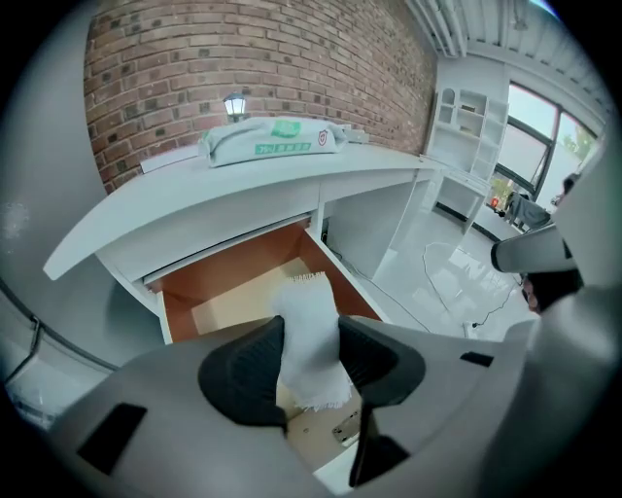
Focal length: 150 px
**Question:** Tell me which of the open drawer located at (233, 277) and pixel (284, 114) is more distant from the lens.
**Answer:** pixel (284, 114)

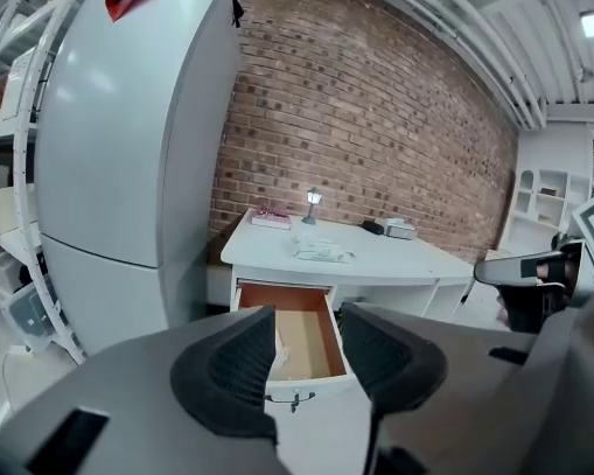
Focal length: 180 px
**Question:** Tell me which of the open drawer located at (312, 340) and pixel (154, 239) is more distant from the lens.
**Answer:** the open drawer located at (312, 340)

